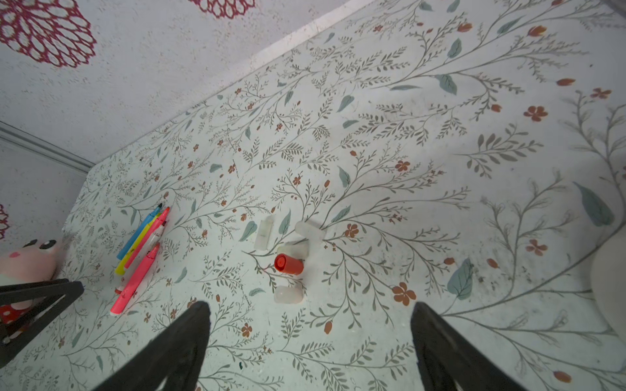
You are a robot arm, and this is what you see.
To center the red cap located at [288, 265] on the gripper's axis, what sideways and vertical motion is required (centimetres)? 2.2 cm to the left, then 8.1 cm down
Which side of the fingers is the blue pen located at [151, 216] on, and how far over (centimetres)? 30.1 cm to the left
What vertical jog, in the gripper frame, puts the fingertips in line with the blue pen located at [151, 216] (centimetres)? 14.2 cm down
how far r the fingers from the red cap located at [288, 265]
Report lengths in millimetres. 137 mm
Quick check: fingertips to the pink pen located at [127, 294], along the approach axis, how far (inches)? 7.5 in
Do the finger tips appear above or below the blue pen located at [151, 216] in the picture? below
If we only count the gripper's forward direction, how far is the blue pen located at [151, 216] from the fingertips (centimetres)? 29.2 cm
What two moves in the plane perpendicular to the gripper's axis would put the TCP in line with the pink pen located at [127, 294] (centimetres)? 30.1 cm to the left, then 21.9 cm down
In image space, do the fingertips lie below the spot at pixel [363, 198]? yes
